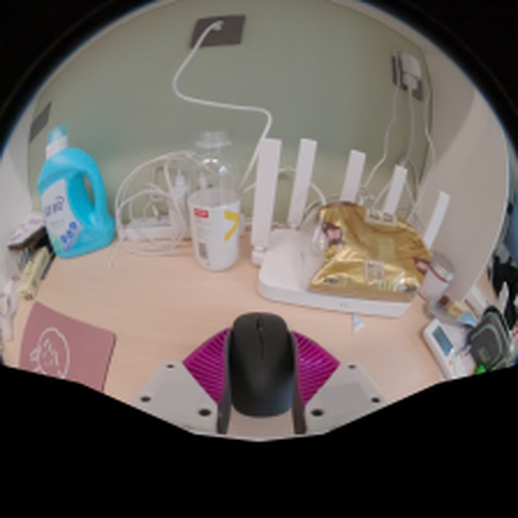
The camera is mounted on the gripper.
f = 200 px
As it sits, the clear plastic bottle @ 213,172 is 18.2 cm tall.
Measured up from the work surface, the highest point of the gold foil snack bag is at 12.2 cm.
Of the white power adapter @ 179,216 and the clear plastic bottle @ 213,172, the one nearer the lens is the clear plastic bottle.
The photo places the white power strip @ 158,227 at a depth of 32.0 cm.
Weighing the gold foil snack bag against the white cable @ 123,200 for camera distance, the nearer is the gold foil snack bag.
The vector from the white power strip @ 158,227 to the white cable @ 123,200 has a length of 13.3 cm.
